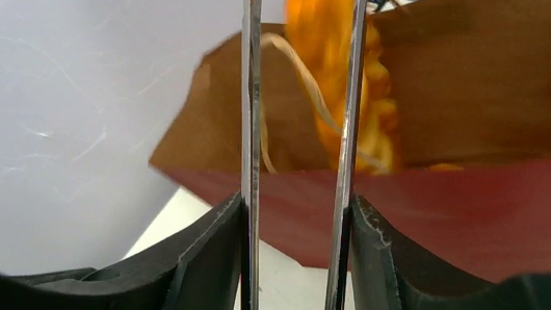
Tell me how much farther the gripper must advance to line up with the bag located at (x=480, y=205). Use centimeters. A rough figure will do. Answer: ~5 centimeters
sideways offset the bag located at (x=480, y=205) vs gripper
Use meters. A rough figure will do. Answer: Right: 0.11 meters
